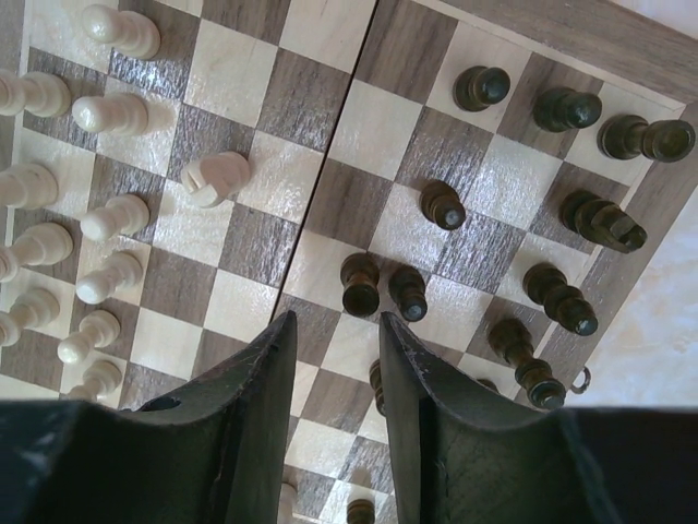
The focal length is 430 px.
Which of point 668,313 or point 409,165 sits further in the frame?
point 668,313

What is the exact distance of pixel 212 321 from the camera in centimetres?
19.4

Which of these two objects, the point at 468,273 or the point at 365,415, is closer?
the point at 468,273

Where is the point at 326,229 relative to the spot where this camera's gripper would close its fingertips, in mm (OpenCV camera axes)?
(-6, -35, 29)

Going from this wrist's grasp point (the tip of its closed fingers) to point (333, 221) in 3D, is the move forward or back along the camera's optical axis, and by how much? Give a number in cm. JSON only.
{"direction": "forward", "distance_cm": 2.8}

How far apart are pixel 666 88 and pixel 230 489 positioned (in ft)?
0.63

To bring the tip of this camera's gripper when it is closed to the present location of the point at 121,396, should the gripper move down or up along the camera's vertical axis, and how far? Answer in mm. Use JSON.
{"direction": "down", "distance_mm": 45}

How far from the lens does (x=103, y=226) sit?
154mm

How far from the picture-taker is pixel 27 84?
0.482ft

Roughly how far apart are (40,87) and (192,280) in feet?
0.29

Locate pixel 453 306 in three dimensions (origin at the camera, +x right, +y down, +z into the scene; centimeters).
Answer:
(4.6, 1.8, 18.8)

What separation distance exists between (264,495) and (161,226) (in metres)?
0.13

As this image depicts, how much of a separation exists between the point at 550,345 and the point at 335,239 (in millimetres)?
109

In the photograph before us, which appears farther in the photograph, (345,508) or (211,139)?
(345,508)

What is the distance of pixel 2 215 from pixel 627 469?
0.757ft

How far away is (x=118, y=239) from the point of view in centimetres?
18.3

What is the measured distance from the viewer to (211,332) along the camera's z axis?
0.20 m

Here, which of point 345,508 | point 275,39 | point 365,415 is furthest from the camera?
point 345,508

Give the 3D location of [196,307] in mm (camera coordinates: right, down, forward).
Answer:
(-68, 19, 192)

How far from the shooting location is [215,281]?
7.37 inches

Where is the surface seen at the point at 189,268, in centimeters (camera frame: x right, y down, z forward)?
(-7.0, 0.1, 18.6)

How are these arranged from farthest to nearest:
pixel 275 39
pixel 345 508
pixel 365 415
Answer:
pixel 345 508
pixel 365 415
pixel 275 39

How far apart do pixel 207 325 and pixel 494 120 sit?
14.9 cm

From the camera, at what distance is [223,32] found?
155mm

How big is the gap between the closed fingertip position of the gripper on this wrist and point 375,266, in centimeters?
3.9

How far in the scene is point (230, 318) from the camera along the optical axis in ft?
0.63

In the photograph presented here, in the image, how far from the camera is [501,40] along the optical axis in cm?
15.3
